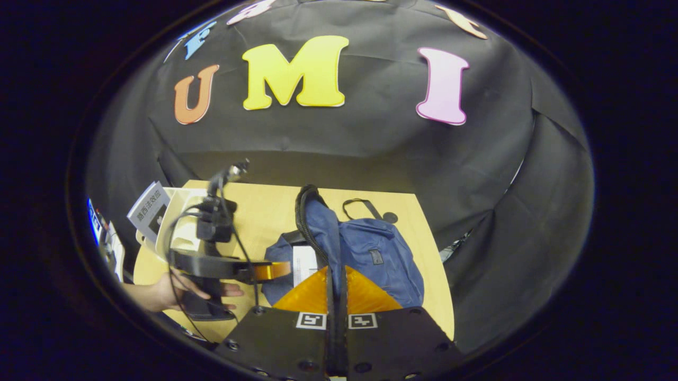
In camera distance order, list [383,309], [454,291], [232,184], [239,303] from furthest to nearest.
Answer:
[454,291] → [232,184] → [239,303] → [383,309]

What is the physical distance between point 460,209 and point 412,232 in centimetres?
35.9

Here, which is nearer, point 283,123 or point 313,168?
point 283,123

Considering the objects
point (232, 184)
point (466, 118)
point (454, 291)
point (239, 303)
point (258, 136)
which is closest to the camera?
point (239, 303)

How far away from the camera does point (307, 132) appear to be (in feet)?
1.735

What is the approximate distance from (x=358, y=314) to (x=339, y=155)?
57.4cm

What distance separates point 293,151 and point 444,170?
569 mm

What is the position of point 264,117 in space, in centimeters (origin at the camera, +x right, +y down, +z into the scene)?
(-25.3, -35.7, 50.1)

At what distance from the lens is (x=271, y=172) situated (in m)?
0.677

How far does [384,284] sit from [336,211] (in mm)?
337

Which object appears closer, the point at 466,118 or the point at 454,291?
the point at 466,118

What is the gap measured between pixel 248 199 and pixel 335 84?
1.910 ft

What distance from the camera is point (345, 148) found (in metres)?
0.557

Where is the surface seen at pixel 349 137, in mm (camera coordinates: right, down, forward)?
(45, -258, 525)

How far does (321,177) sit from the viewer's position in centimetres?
66.7

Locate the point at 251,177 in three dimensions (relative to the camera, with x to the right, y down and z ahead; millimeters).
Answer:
(-379, -152, 713)

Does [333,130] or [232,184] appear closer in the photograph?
[333,130]

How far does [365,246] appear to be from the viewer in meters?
0.429

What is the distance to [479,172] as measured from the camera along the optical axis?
519 mm

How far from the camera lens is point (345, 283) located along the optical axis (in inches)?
4.41

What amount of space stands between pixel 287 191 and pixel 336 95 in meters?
0.464

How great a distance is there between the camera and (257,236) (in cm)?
51.5

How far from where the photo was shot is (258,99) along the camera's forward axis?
44.8 cm
